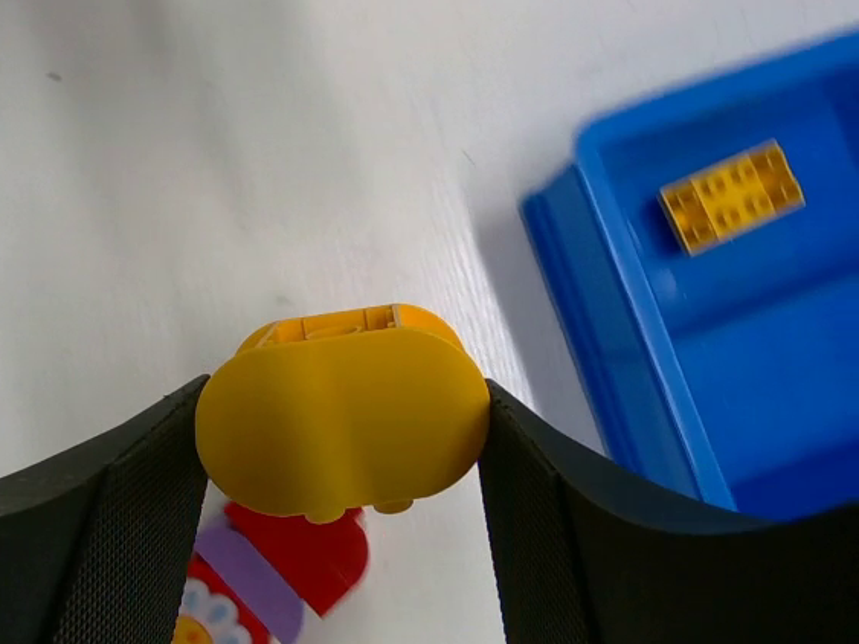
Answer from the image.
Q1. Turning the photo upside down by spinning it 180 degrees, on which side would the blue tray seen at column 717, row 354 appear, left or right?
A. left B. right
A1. A

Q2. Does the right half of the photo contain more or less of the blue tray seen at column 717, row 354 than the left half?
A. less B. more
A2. B

